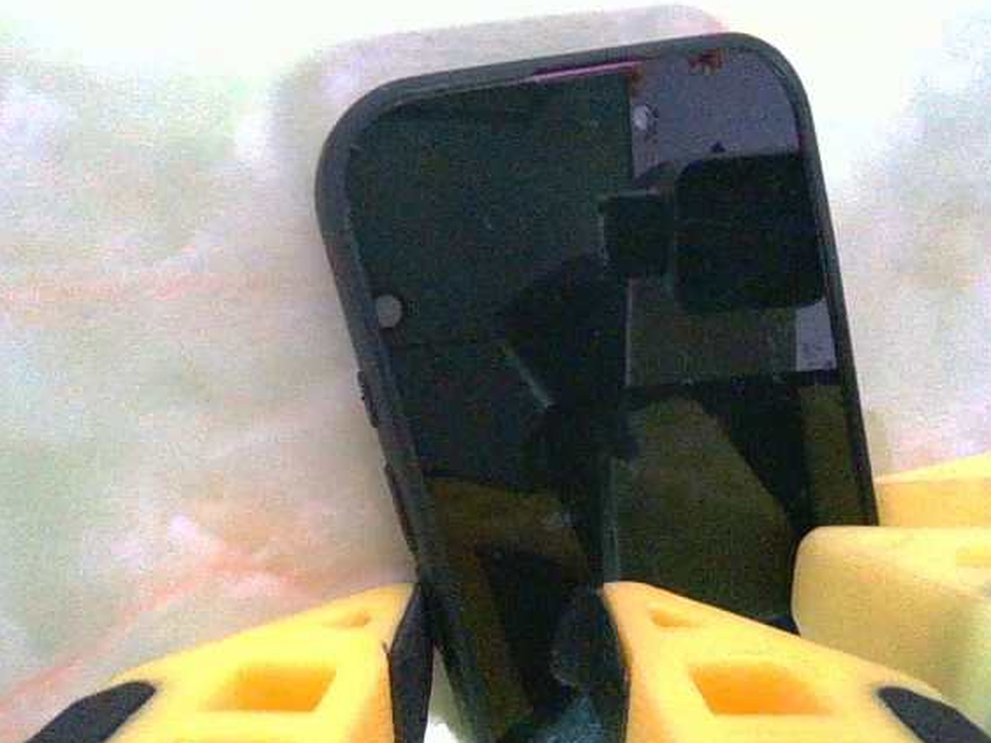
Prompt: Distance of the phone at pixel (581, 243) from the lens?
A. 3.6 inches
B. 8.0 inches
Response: A. 3.6 inches

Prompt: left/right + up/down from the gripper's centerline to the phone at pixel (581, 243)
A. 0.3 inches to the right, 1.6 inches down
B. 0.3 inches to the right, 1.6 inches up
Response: B. 0.3 inches to the right, 1.6 inches up

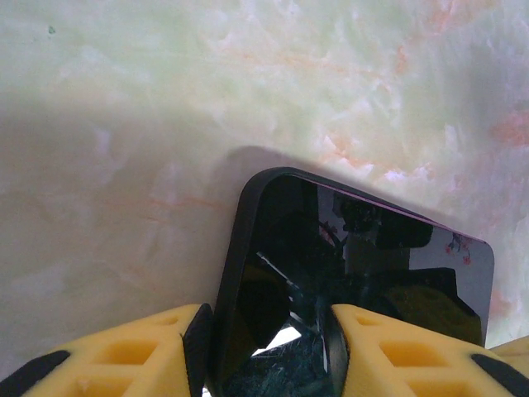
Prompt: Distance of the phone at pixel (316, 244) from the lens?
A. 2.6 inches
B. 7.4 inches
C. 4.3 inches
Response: C. 4.3 inches

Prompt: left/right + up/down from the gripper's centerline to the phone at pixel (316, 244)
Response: 0.6 inches to the right, 0.2 inches up

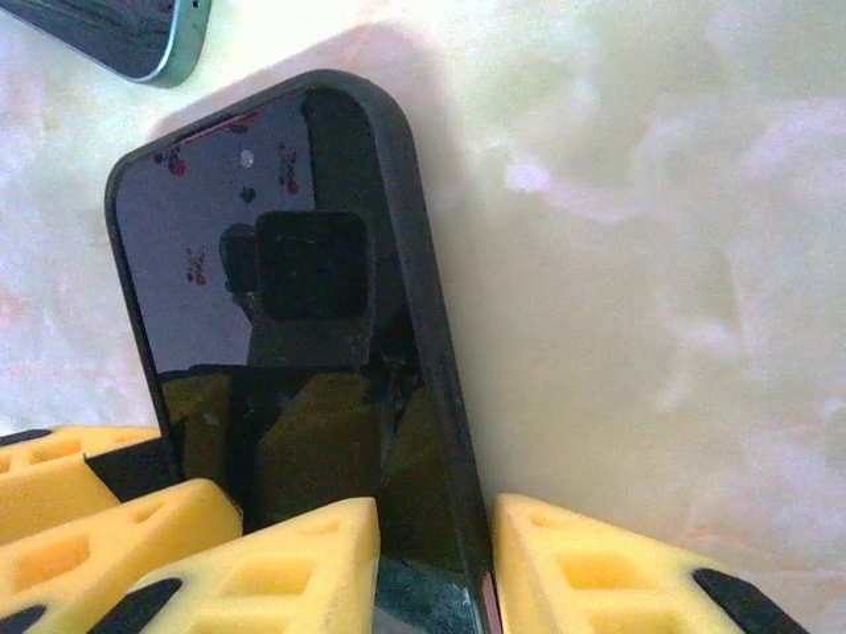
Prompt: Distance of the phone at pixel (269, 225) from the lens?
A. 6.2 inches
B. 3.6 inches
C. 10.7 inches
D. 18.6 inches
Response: B. 3.6 inches

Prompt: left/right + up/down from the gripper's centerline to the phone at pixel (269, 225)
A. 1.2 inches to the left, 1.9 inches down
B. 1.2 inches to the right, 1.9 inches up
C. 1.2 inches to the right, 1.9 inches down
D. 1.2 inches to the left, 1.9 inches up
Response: D. 1.2 inches to the left, 1.9 inches up

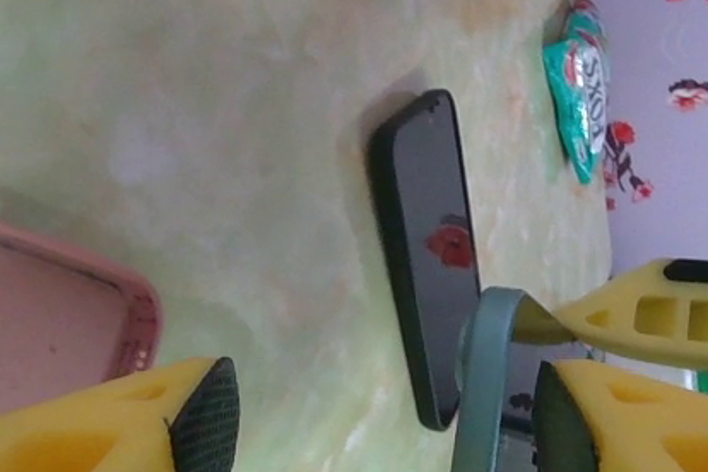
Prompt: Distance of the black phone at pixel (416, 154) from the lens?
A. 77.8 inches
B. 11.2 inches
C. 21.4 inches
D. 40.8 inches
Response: B. 11.2 inches

